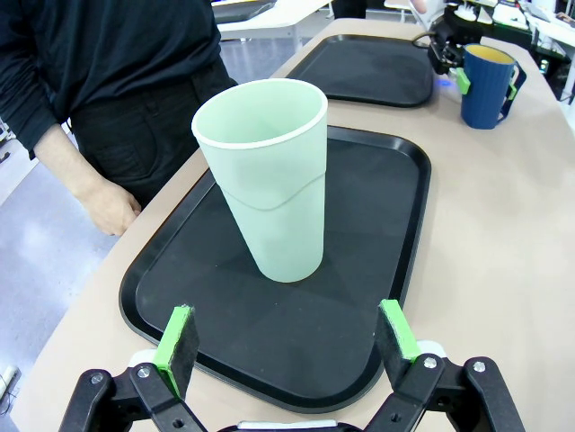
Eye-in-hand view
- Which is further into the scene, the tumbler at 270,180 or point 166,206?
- Point 166,206
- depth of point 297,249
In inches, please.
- 10.2 in
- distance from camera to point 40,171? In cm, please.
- 237.5 cm
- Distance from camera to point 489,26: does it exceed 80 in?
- No
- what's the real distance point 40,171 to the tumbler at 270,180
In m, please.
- 3.180 m
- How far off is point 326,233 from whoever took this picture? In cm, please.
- 32.8 cm
